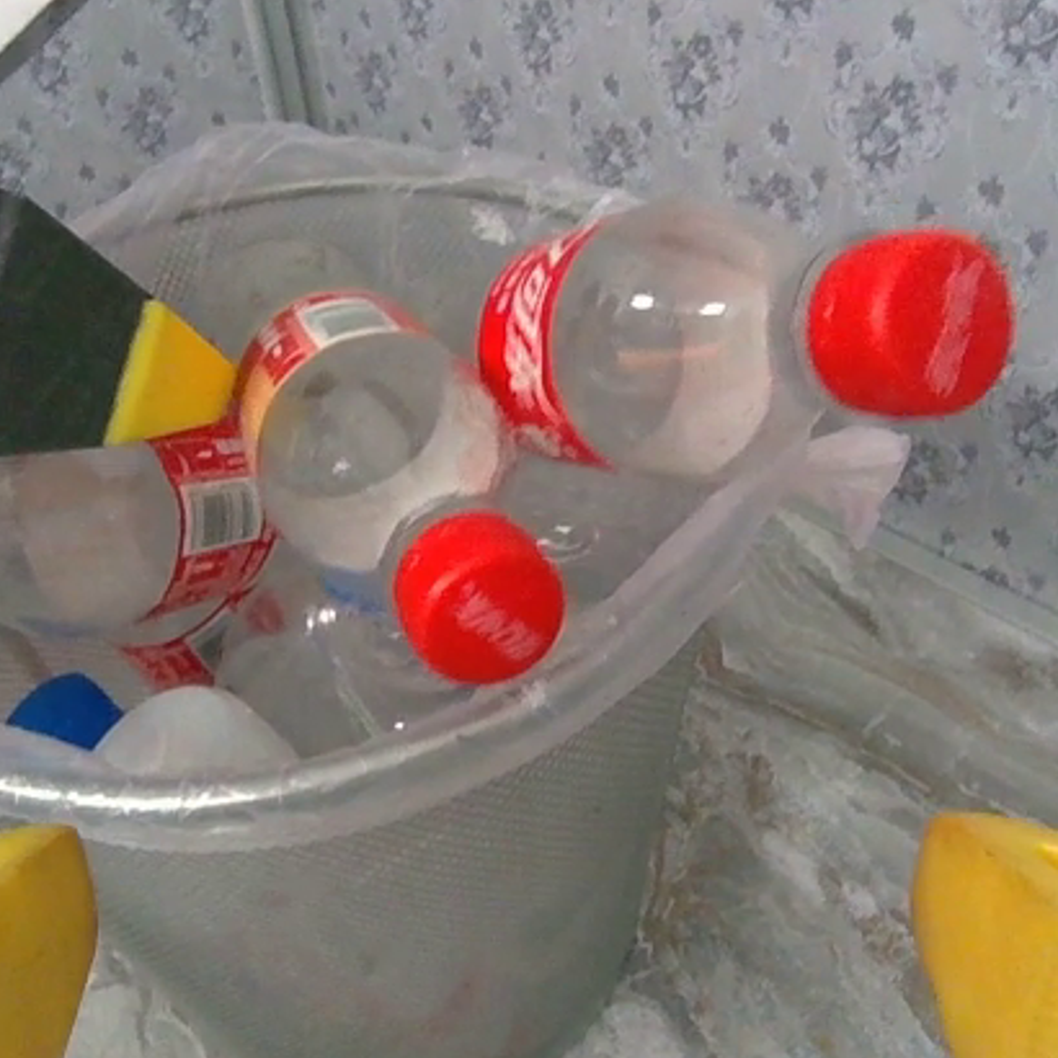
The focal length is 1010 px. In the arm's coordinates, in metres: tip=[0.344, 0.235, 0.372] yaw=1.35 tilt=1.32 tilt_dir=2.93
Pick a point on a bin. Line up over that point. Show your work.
Bin: pixel (439, 899)
Spot straight below the gripper: below the picture
Error right in the picture ≈ -0.024 m
Error up in the picture ≈ 0.081 m
Picture right, in the arm's axes = (cos(yaw), sin(yaw)) = (cos(1.35), sin(1.35)) = (0.219, 0.976)
Picture up, in the arm's axes = (-sin(yaw), cos(yaw)) = (-0.976, 0.219)
Move = error right × picture right + error up × picture up = -0.024 × (0.219, 0.976) + 0.081 × (-0.976, 0.219) = (-0.084, -0.006) m
Target = tip + move = (0.344, 0.235) + (-0.084, -0.006) = (0.260, 0.229) m
Distance to move = √((-0.084)² + (-0.006)²) = 0.084 m
Lined up before the move (within 0.02 m)? 0.084 ≥ 0.02, so no
